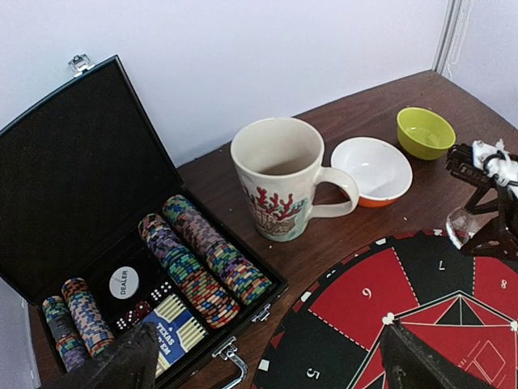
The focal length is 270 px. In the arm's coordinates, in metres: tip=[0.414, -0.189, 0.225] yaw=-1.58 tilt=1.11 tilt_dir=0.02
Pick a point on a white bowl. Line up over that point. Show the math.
White bowl: at (380, 169)
Going straight down, the gripper lands at: (282, 371)
Error right in the picture ≈ 0.155 m
Error up in the picture ≈ 0.261 m
Picture right, in the arm's axes = (cos(yaw), sin(yaw)) = (cos(-1.58), sin(-1.58)) = (-0.009, -1.000)
Picture up, in the arm's axes = (-sin(yaw), cos(yaw)) = (1.000, -0.009)
Move = error right × picture right + error up × picture up = 0.155 × (-0.009, -1.000) + 0.261 × (1.000, -0.009) = (0.260, -0.157) m
New position = tip + move = (0.414, -0.189) + (0.260, -0.157) = (0.674, -0.346) m
Length of the move = √(0.260² + (-0.157)²) = 0.304 m
Lined up already (within 0.02 m)? 0.304 ≥ 0.02, so no
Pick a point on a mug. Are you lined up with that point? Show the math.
Mug: at (278, 151)
Going straight down, the gripper lands at: (282, 371)
Error right in the picture ≈ 0.002 m
Error up in the picture ≈ 0.228 m
Picture right, in the arm's axes = (cos(yaw), sin(yaw)) = (cos(-1.58), sin(-1.58)) = (-0.009, -1.000)
Picture up, in the arm's axes = (-sin(yaw), cos(yaw)) = (1.000, -0.009)
Move = error right × picture right + error up × picture up = 0.002 × (-0.009, -1.000) + 0.228 × (1.000, -0.009) = (0.228, -0.004) m
New position = tip + move = (0.414, -0.189) + (0.228, -0.004) = (0.642, -0.193) m
Length of the move = √(0.228² + (-0.004)²) = 0.228 m
Lined up (within 0.02 m)? 0.228 ≥ 0.02, so no
